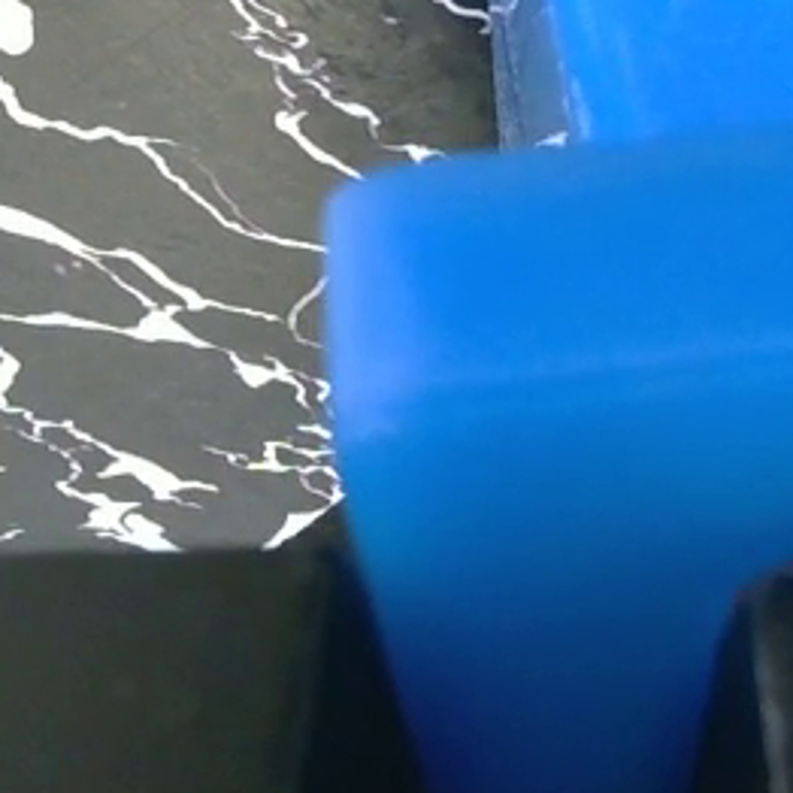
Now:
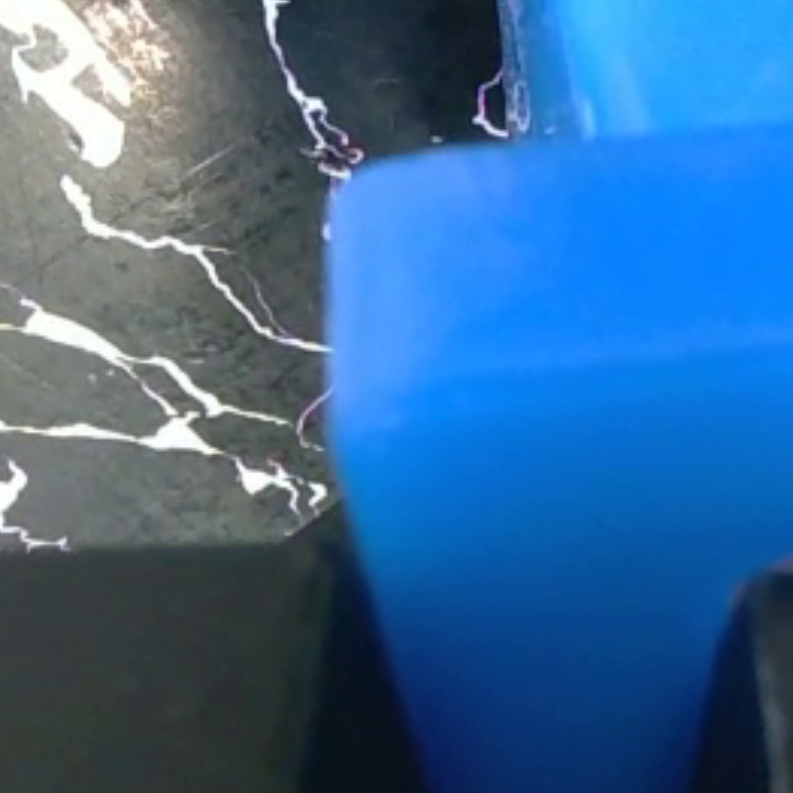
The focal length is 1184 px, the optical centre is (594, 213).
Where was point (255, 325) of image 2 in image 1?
[221, 219]
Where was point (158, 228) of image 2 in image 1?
[93, 118]
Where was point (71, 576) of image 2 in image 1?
on the gripper
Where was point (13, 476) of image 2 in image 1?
[3, 360]
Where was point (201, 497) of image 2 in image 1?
[200, 389]
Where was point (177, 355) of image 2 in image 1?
[143, 248]
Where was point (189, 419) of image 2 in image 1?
[170, 311]
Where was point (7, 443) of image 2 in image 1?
out of view
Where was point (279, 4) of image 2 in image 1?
out of view
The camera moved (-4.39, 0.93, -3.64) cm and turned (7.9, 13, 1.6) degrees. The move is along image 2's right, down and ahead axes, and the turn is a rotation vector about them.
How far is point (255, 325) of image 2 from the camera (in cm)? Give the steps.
Match in image 1: (221, 219)
Lens distortion: small
With the camera's turn undone = (221, 219) rotated by (-7.9, -13, -1.6) degrees = (-107, 409)
Parallax in x = -107 − 255 = -362 px
Pixels from centre = -107 − 594 = -701 px
Depth = (focal length × move right − pixels from centre × move ahead) / parallax = (1184 × (-4.39) − (-701) × (-3.64)) / (-362) = (-5197.76 − 2551.64) / (-362) = -7749.4 / (-362) = 21.4 cm
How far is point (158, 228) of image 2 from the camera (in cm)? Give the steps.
Match in image 1: (93, 118)
Lens distortion: small
With the camera's turn undone = (93, 118) rotated by (-7.9, -13, -1.6) degrees = (-264, 301)
Parallax in x = -264 − 158 = -422 px
Pixels from centre = -264 − 594 = -858 px
Depth = (focal length × move right − pixels from centre × move ahead) / parallax = (1184 × (-4.39) − (-858) × (-3.64)) / (-422) = (-5197.76 − 3123.12) / (-422) = -8320.88 / (-422) = 19.7 cm
